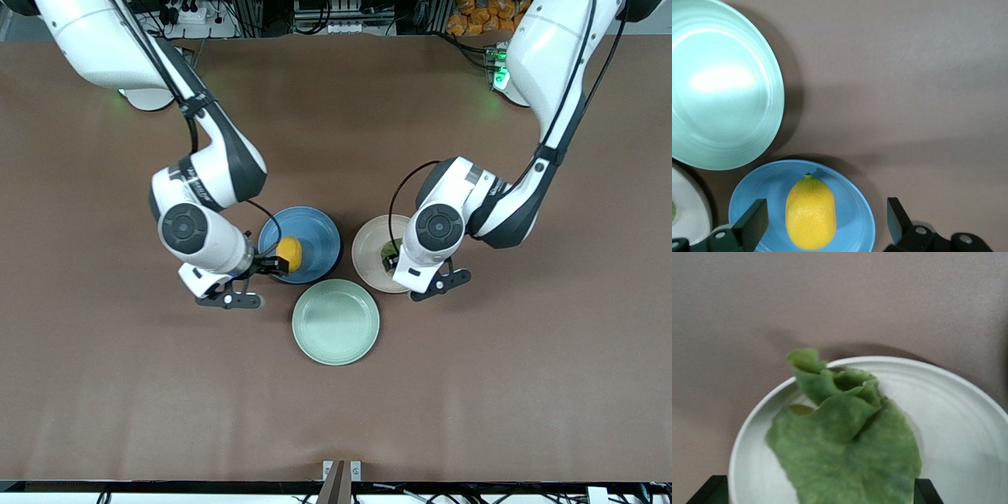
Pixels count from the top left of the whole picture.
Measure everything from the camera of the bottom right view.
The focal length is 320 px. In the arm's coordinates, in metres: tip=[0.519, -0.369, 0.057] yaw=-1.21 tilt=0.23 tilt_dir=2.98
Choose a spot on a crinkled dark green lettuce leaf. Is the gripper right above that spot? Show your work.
Crinkled dark green lettuce leaf: pixel (845, 458)
Going straight down, the gripper lands at: (833, 448)
Gap right in the picture ~ 0.008 m
Gap up in the picture ~ -0.008 m
Picture right, in the arm's axes = (cos(yaw), sin(yaw)) = (cos(-1.21), sin(-1.21)) = (0.353, -0.936)
Picture up, in the arm's axes = (-sin(yaw), cos(yaw)) = (0.936, 0.353)
Move = gap right * picture right + gap up * picture up = 0.008 * (0.353, -0.936) + (-0.008) * (0.936, 0.353) = (-0.005, -0.010) m
Goal = tip + move = (0.519, -0.369) + (-0.005, -0.010) = (0.514, -0.379) m
Length of the move = sqrt((-0.005)**2 + (-0.010)**2) = 0.011 m
Lined up (within 0.02 m)? 0.011 < 0.02, so yes
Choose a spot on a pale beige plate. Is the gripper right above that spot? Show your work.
Pale beige plate: pixel (969, 444)
Going straight down, the gripper lands at: (833, 448)
Gap right in the picture ~ 0.088 m
Gap up in the picture ~ 0.002 m
Picture right, in the arm's axes = (cos(yaw), sin(yaw)) = (cos(-1.21), sin(-1.21)) = (0.353, -0.936)
Picture up, in the arm's axes = (-sin(yaw), cos(yaw)) = (0.936, 0.353)
Move = gap right * picture right + gap up * picture up = 0.088 * (0.353, -0.936) + 0.002 * (0.936, 0.353) = (0.033, -0.082) m
Goal = tip + move = (0.519, -0.369) + (0.033, -0.082) = (0.552, -0.451) m
Length of the move = sqrt(0.033**2 + (-0.082)**2) = 0.088 m
Lined up (within 0.02 m)? 0.088 >= 0.02, so no
